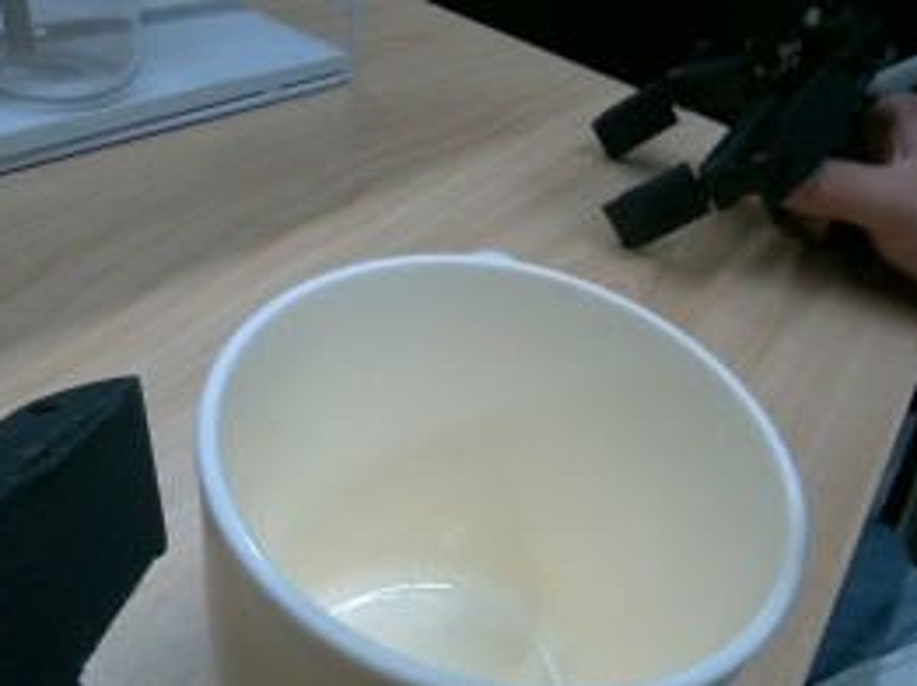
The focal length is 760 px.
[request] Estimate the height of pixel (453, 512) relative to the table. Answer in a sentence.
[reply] Its height is 0.036 metres.
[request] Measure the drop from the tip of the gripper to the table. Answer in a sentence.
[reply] I'd estimate 0.087 metres.
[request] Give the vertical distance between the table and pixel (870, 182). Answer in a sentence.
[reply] It's 0.054 metres up.
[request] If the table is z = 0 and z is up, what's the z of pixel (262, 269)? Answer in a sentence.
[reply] Its height is 0.000 metres.
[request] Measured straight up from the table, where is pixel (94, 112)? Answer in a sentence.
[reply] It's 0.016 metres up.
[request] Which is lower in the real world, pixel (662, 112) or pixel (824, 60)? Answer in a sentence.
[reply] Pixel (662, 112) is lower.
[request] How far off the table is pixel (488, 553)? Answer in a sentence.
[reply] Its height is 0.028 metres.
